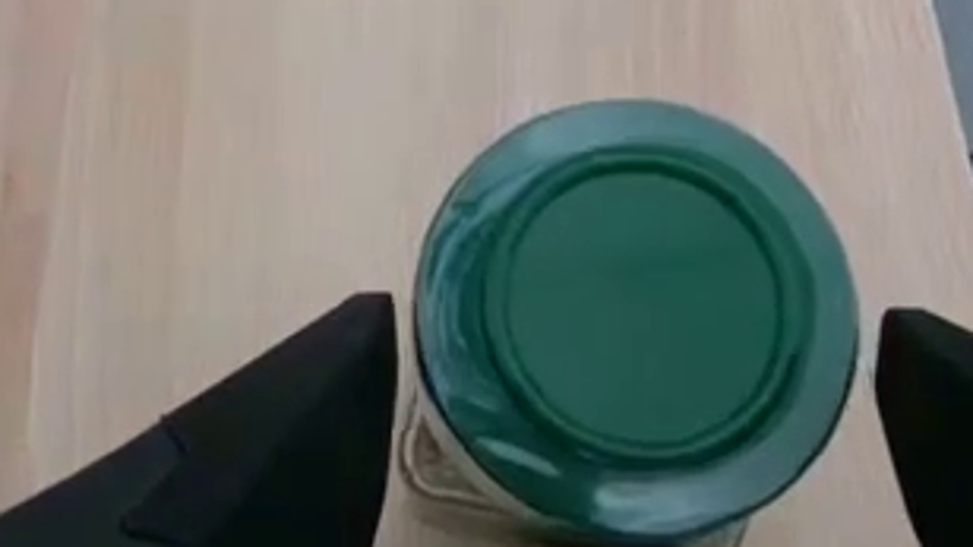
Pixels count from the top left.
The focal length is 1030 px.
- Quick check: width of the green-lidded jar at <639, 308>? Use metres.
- 0.045 m
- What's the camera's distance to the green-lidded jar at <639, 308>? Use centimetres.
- 10.2 cm
